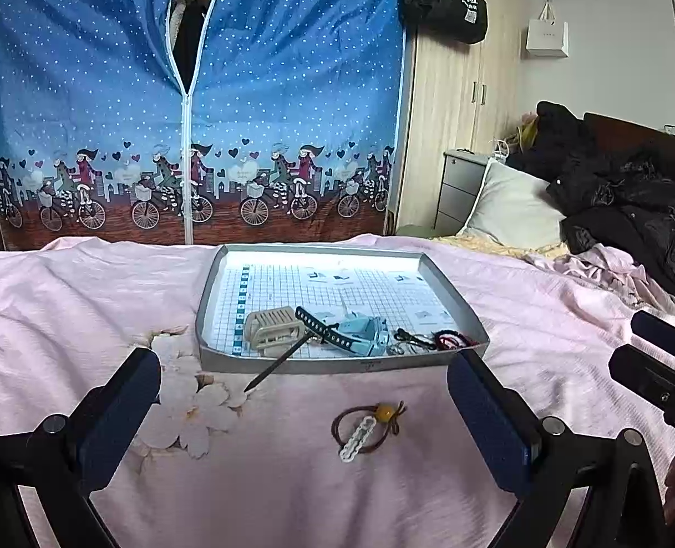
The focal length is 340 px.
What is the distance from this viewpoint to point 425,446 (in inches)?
11.19

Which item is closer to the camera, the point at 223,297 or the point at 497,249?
the point at 223,297

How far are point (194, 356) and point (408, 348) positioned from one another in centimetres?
25.9

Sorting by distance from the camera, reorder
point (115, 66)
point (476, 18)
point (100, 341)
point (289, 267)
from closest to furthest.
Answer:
point (100, 341) < point (289, 267) < point (115, 66) < point (476, 18)

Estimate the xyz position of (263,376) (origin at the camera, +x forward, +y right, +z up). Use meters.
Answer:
(0.341, -0.075, -0.109)

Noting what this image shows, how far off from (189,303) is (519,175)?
1037 millimetres

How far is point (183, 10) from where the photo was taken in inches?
29.94

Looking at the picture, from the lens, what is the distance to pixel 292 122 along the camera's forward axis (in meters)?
1.006

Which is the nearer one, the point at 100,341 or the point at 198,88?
the point at 100,341

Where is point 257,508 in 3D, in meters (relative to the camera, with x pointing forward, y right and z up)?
(0.202, -0.053, -0.174)

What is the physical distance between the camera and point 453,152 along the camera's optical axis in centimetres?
133.9

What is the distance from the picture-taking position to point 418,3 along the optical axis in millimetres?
904

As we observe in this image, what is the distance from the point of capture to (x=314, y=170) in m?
1.117

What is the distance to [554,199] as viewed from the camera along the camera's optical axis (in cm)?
85.5

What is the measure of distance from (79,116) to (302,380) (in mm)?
1023

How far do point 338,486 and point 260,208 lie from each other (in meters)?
0.988

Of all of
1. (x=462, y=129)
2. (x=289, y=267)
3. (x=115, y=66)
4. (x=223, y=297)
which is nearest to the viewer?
(x=223, y=297)

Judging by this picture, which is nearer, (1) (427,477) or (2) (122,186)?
(1) (427,477)

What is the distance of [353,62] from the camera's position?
0.987m

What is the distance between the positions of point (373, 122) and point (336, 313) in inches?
35.90

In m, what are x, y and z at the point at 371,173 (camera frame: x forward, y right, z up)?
(1.244, 0.132, 0.378)

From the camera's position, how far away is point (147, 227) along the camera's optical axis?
99.0 cm

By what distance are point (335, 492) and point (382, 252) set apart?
42.2 centimetres
